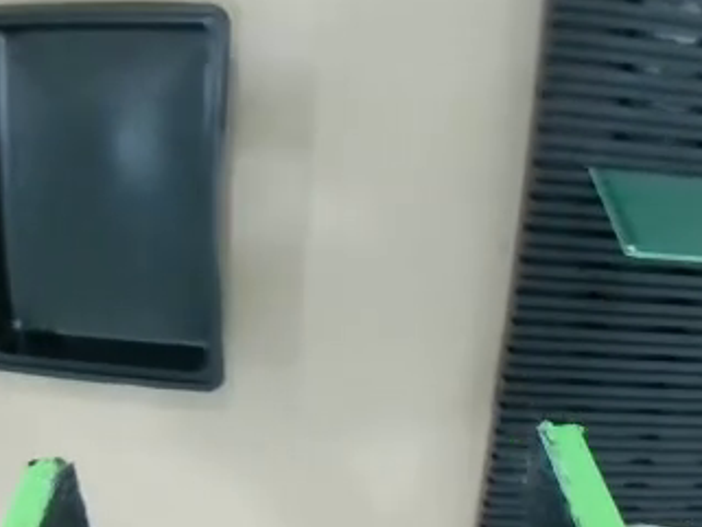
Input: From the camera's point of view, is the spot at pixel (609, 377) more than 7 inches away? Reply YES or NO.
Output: YES
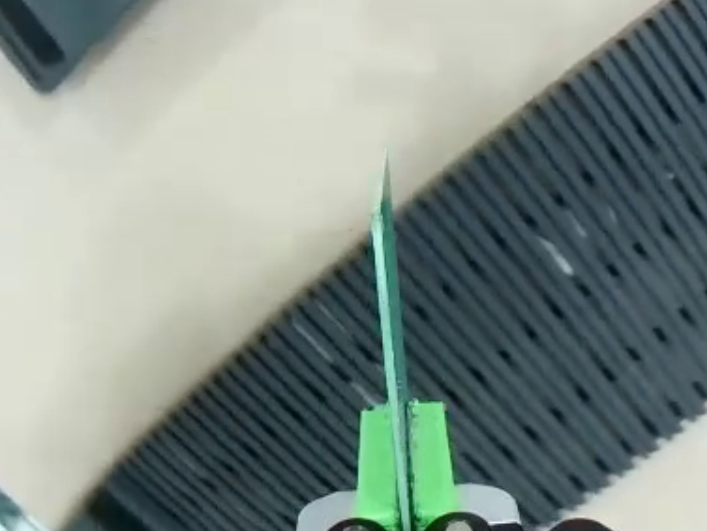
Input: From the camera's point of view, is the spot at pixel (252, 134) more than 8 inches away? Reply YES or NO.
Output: YES
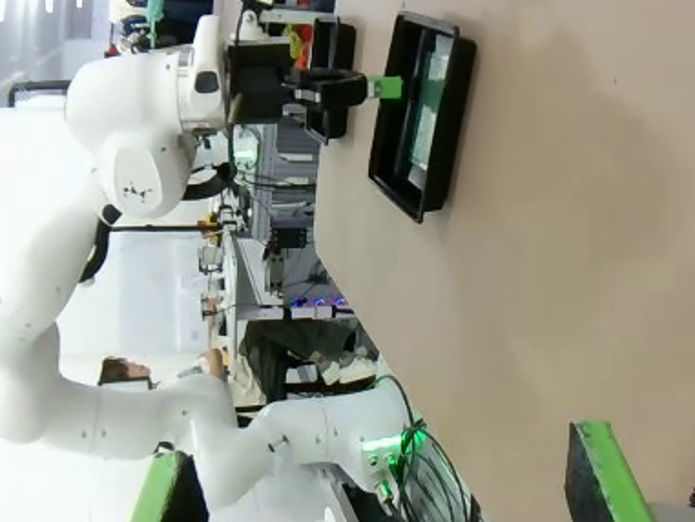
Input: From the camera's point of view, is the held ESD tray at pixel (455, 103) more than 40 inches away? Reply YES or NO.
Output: NO
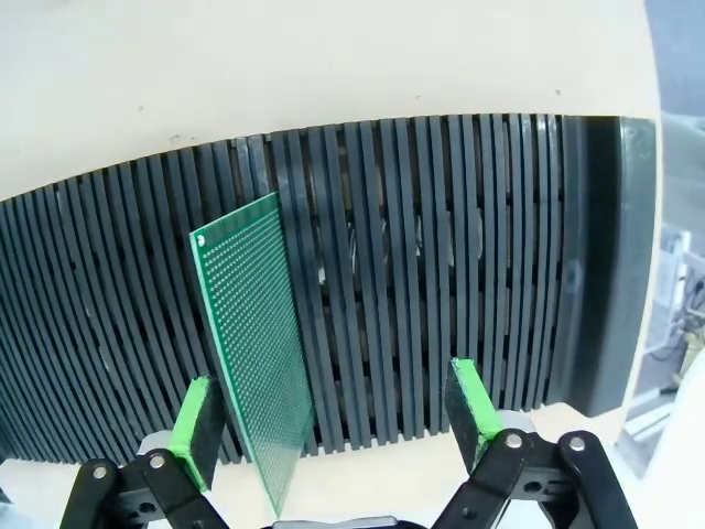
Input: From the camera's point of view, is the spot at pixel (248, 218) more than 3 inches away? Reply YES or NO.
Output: YES
